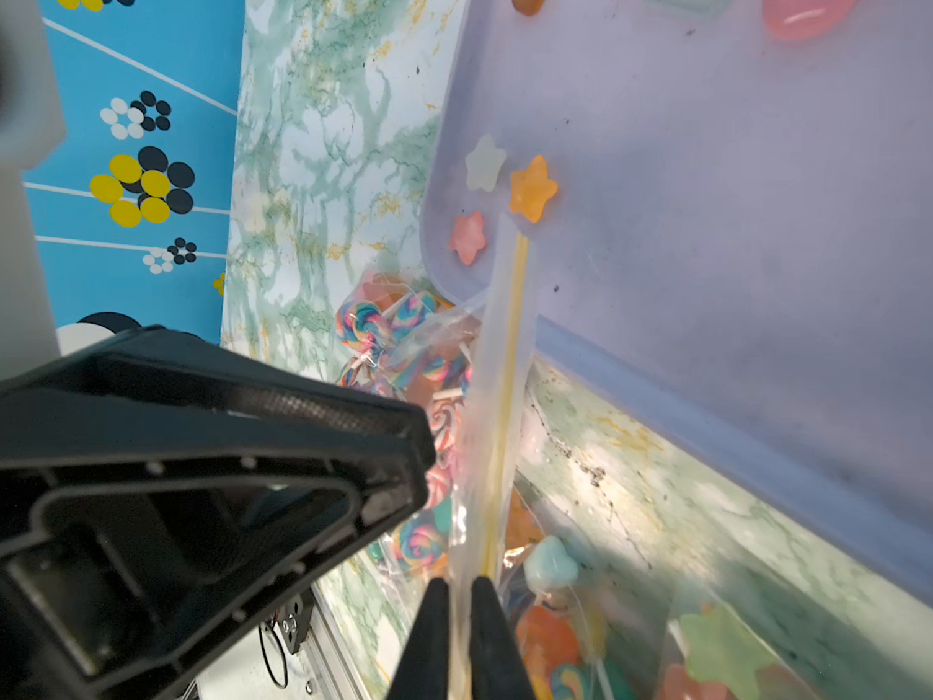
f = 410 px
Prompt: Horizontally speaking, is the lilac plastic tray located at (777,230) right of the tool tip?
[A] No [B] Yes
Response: B

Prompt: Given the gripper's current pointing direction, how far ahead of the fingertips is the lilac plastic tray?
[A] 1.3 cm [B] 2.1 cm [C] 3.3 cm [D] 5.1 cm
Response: D

